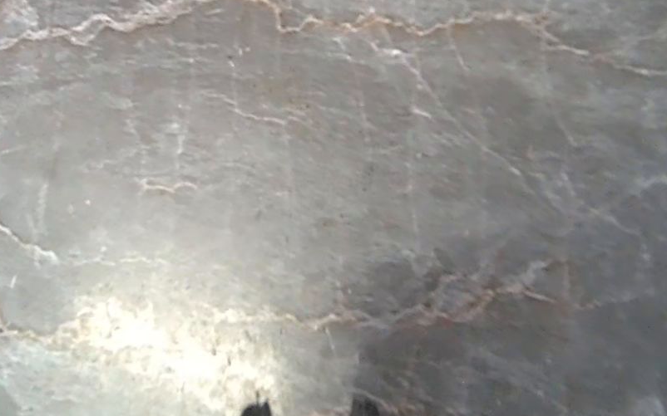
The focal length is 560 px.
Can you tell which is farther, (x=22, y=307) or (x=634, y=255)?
(x=22, y=307)

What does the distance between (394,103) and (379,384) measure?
0.185 feet

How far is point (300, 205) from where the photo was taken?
0.124 metres

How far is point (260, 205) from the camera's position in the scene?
0.413 ft

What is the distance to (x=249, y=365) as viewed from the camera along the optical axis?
0.430ft

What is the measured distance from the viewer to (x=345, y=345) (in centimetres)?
12.7

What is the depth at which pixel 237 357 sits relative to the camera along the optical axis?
0.430ft

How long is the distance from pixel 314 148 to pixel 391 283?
0.104ft

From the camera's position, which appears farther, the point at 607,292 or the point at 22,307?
the point at 22,307

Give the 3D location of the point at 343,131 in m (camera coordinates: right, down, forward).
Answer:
(0.002, -0.016, 0.121)

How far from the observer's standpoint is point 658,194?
0.374 feet

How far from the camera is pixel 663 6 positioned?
0.109 m

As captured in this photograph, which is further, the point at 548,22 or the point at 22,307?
the point at 22,307

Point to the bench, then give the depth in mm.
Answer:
(276,26), 120 mm

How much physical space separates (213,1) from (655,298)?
10.8 centimetres

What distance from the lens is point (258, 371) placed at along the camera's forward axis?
13.1 cm

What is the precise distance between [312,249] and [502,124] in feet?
0.155

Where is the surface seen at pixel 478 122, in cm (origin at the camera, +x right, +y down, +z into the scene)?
(3.0, -1.7, 11.7)
